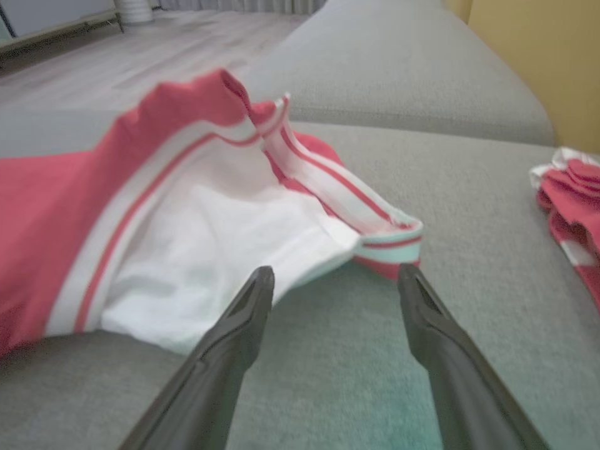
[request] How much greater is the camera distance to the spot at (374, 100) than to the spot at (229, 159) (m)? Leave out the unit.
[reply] 0.312
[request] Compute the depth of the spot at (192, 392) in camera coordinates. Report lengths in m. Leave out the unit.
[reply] 0.063
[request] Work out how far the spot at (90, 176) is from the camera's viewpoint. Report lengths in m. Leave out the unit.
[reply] 0.151
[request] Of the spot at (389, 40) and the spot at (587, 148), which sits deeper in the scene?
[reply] spot at (389, 40)
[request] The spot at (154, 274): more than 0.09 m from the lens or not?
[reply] Yep
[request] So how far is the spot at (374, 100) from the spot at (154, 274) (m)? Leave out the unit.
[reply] 0.438
